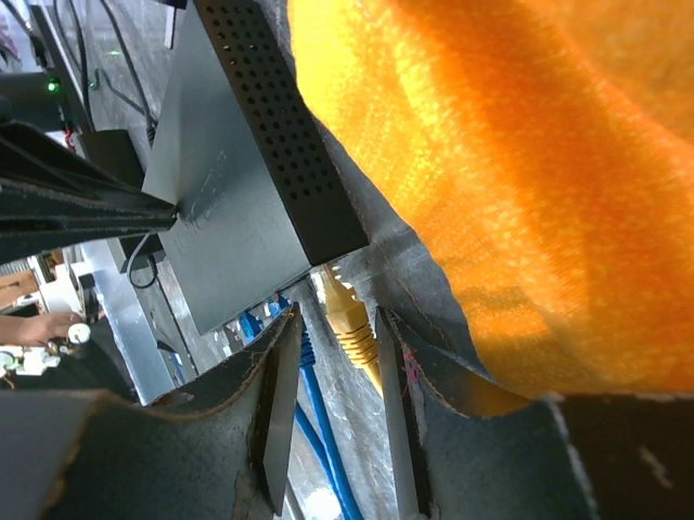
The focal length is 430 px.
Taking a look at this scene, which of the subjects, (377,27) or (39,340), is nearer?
(377,27)

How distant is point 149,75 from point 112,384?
923 millimetres

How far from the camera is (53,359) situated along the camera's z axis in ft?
3.133

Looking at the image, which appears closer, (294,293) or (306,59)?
(306,59)

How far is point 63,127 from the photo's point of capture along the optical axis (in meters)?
0.464

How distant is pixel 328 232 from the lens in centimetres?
13.8

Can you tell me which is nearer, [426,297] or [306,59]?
[306,59]

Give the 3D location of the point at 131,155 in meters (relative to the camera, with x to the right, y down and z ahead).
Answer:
(-0.170, -0.084, 0.336)

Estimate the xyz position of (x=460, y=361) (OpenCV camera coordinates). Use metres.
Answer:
(0.035, 0.031, 0.130)

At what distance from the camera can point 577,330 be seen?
6.1 centimetres

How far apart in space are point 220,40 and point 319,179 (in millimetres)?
56

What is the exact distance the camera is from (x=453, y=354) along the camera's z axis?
0.132 metres

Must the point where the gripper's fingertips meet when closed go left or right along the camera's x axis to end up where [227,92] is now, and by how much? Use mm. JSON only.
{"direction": "left", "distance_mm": 37}

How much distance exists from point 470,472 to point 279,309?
13.2 centimetres

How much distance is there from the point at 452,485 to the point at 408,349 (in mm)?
43

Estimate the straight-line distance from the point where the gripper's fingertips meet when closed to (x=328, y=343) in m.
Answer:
0.047

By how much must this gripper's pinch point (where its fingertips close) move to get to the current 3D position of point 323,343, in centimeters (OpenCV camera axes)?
(-0.8, 1.7, 4.6)

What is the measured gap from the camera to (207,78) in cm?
14.7

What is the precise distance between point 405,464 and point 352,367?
0.290ft

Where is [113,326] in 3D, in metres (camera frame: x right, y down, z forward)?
(-0.445, 0.126, 0.808)

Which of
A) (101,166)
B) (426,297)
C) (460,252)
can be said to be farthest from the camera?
(101,166)

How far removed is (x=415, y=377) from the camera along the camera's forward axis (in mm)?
87

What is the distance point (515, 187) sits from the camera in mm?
60

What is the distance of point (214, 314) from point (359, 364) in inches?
4.50

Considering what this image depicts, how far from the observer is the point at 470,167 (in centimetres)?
6.3

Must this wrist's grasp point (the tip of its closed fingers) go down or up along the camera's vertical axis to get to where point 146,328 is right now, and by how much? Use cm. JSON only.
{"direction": "down", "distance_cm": 6.5}

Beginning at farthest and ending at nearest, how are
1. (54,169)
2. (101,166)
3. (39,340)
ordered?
(39,340)
(101,166)
(54,169)
